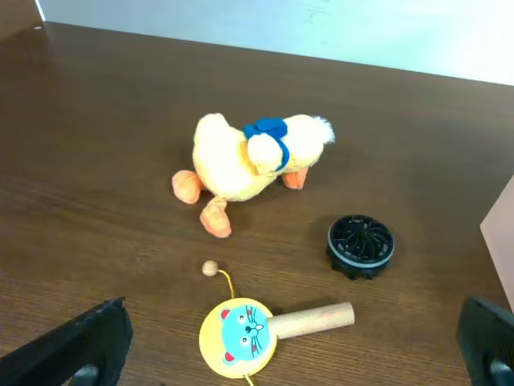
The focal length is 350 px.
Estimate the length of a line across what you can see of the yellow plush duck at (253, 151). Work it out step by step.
Physical size ≈ 13.7 cm
Edges: (179, 200), (308, 116)
Size in the image = √((308 − 179)² + (200 − 116)²) = 154 px
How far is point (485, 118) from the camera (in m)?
0.47
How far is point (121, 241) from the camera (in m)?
0.28
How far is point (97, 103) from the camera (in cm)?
43.0
